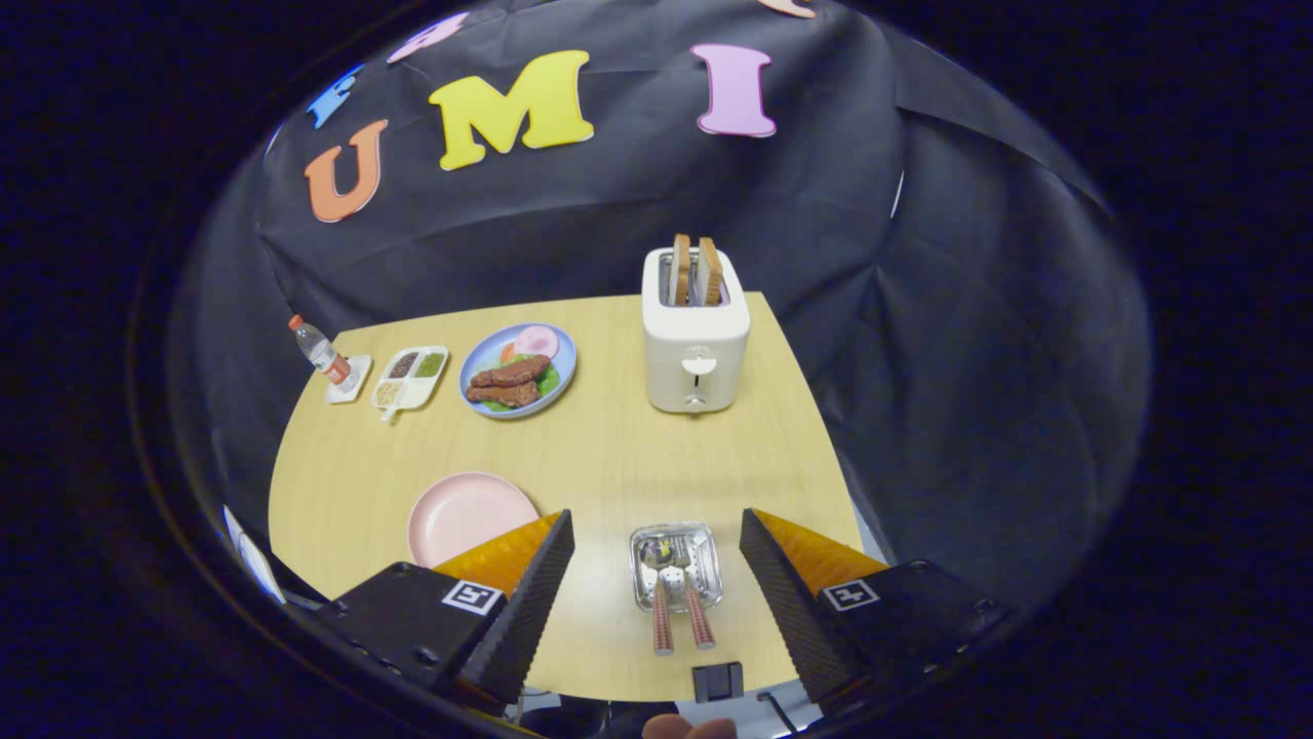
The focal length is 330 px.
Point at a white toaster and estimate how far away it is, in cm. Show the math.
Position in the image: (694, 332)
Edge pixels: (644, 332), (749, 327)
Apparent span = √((749 − 644)² + (332 − 327)²) = 105 px
True span ≈ 11.3 cm
Distance = focal length × true span / apparent span = 330 × 11.3 / 105 = 35.5 cm
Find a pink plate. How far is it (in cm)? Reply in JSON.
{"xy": [472, 506], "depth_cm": 34.0}
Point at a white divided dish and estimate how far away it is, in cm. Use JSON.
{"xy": [412, 386], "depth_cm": 45.9}
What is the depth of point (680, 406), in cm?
43.9
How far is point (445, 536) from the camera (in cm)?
30.3
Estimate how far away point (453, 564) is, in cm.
7.6
